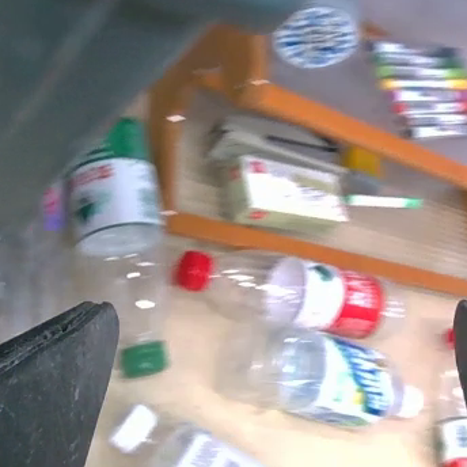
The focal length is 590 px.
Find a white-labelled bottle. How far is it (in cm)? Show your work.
Position in the image: (306, 372)
Endpoints: (313, 418), (332, 336)
Size in pixels = sqrt((332 - 313)**2 + (418 - 336)**2) = 84 px
True size ~ 6.9 cm
Distance = focal length * true size / size in pixels = 590 * 6.9 / 84 = 48.5 cm
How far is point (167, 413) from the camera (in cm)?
43.7
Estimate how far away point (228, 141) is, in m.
0.534
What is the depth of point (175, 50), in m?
0.173
